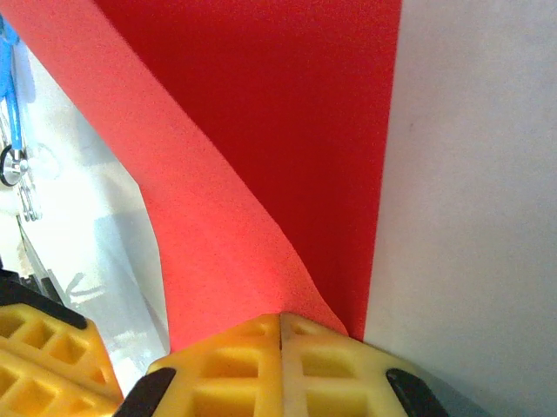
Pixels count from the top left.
Question: Along the viewing direction, how far away is the paper seen at 217,216 (inches)? Tell me briefly.
Answer: It's about 4.0 inches away.

Question: Estimate the distance between the camera and the spot at pixel 132,121. (in inches) Tell me briefly.
Answer: The spot at pixel 132,121 sits about 4.5 inches away.

Question: Estimate, in the real 3D scene, the distance from the paper seen at 217,216 to the spot at pixel 389,313. (in inches) Tell me briefly.
Answer: ~2.2 inches

